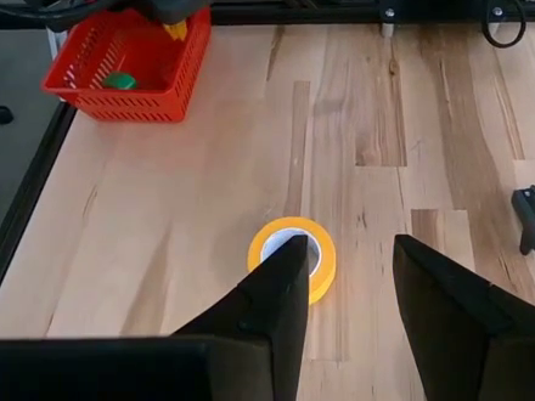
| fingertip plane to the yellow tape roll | 16.2 centimeters |
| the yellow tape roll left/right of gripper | Left |
